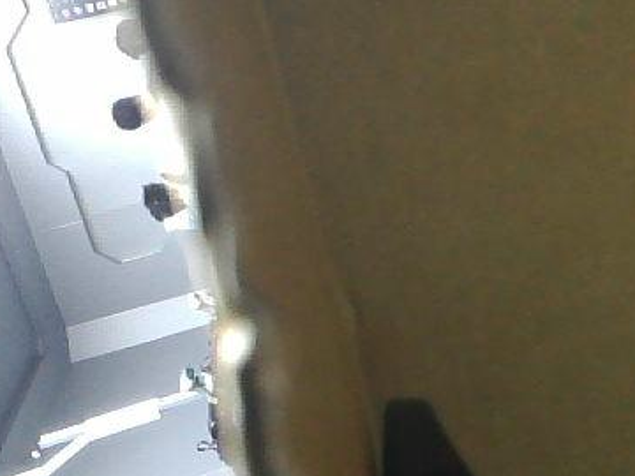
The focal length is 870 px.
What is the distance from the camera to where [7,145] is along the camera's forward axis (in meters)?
3.213

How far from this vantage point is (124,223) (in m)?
3.328

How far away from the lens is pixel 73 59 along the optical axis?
126.37 inches

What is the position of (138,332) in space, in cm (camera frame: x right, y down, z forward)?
(-68.8, 36.5, 342.2)

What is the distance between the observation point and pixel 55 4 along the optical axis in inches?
124.95

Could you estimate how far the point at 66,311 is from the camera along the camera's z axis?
3.344m

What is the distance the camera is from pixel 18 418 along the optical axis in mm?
2935

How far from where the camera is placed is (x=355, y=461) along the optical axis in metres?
0.098

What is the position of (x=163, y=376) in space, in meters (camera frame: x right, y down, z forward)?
(-0.562, 0.508, 3.240)

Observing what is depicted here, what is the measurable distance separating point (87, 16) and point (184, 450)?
158.1 cm

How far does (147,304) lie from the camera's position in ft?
11.199

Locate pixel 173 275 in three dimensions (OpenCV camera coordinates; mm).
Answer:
(-556, 147, 3427)

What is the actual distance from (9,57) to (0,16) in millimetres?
143

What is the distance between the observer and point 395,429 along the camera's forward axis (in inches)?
4.12
